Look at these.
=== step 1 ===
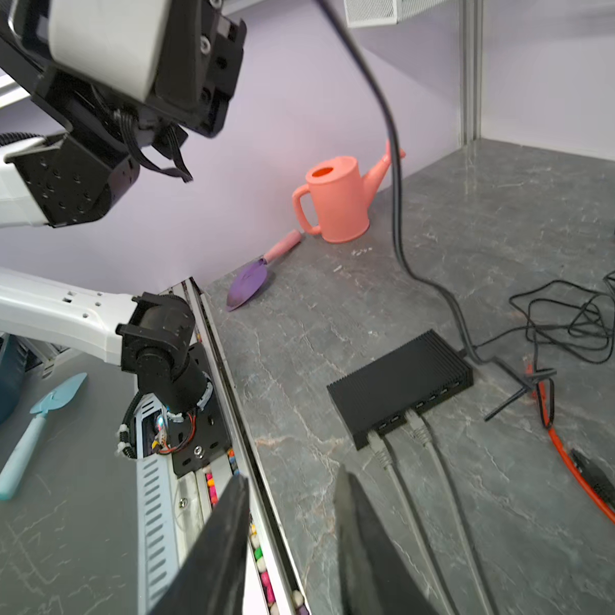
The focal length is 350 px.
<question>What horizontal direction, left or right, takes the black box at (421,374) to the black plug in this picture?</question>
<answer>Right.</answer>
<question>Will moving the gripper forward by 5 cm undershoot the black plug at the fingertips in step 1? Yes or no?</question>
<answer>Yes.</answer>
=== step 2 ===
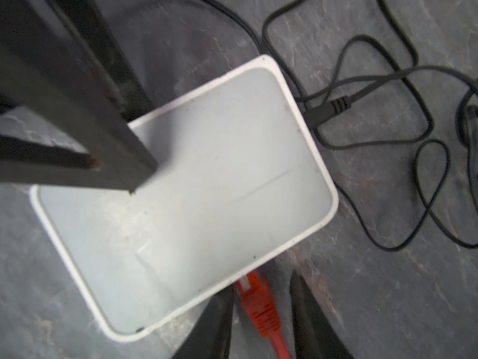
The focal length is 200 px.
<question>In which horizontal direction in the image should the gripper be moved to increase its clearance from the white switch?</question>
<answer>Right.</answer>
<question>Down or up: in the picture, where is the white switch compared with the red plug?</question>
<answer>Up.</answer>
